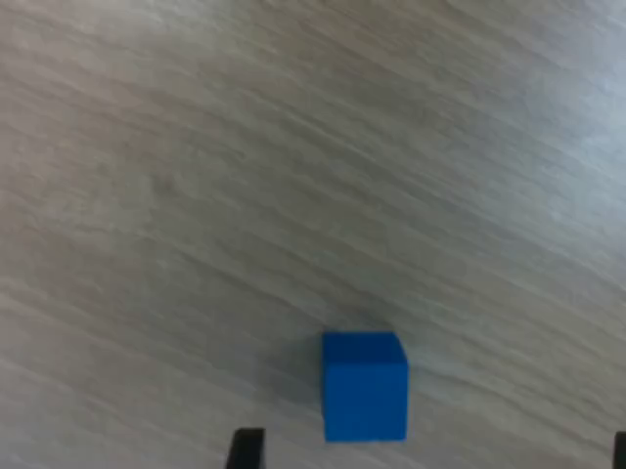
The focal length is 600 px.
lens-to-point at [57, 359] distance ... 20.1 cm
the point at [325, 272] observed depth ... 20.0 cm
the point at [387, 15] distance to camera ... 18.5 cm
